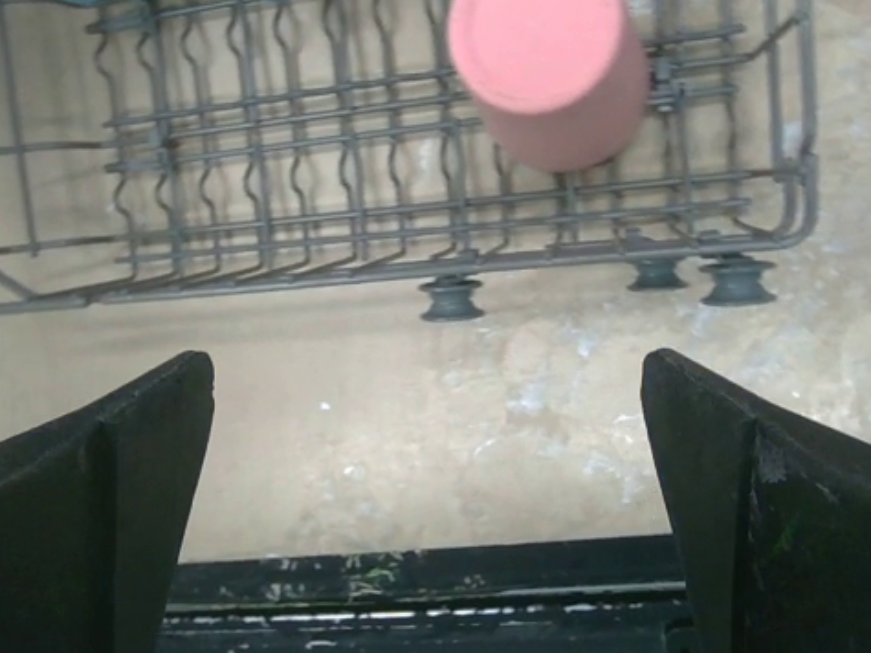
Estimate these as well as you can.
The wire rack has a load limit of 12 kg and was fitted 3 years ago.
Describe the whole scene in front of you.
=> A grey wire dish rack with small wheels along its near edge sits over a worn beige surface, and a pink cup-like object stands upside down on it. Two dark gripper fingers reach in from the lower left and lower right. A dark, scuffed strip runs along the bottom of the view.
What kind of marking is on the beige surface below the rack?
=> Pale, blotchy patches
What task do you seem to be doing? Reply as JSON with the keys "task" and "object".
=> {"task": "loading or unloading a dish rack", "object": "pink cup"}
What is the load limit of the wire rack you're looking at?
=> The wire rack's load limit is 12 kg.
Which way should the end effector shift to line up with the salmon tumbler at 547,52, left or right? Use a full sentence.
=> In this image, the salmon tumbler at 547,52 sits on the gripper's right.
